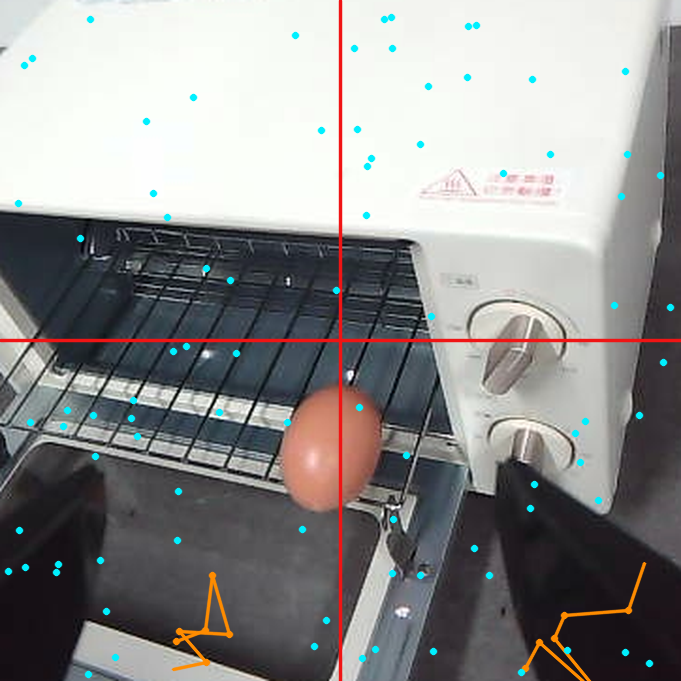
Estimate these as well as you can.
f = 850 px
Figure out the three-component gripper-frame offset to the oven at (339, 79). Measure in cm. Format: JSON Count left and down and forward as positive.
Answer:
{"left_cm": -1.8, "down_cm": -2.0, "forward_cm": 28.6}
